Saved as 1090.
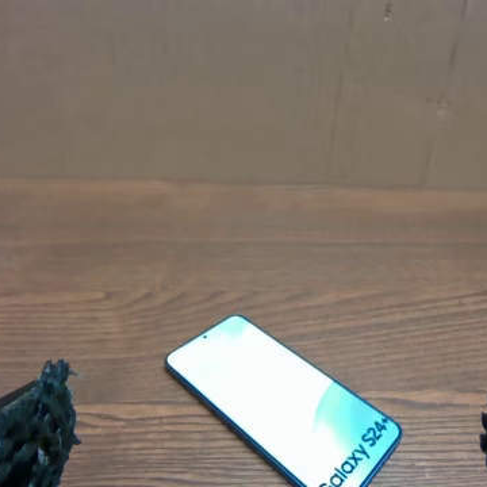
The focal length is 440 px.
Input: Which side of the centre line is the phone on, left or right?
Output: right
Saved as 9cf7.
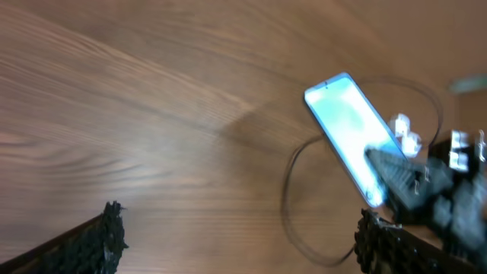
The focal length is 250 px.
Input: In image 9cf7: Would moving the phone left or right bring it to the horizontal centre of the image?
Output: left
